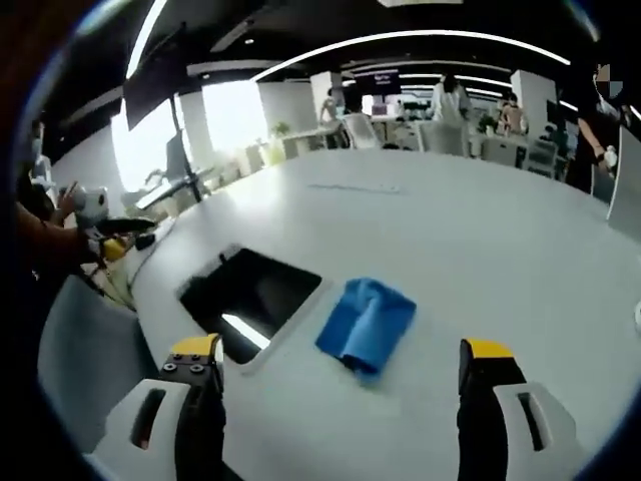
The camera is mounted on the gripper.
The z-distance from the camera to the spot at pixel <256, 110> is 14.6 ft.
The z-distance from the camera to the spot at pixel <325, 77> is 16.0 ft.
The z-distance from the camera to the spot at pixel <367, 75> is 7.1 ft.
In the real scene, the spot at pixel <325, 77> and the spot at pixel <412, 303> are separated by 22.7 ft, point to point.
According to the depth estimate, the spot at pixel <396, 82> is 6.7 ft from the camera.
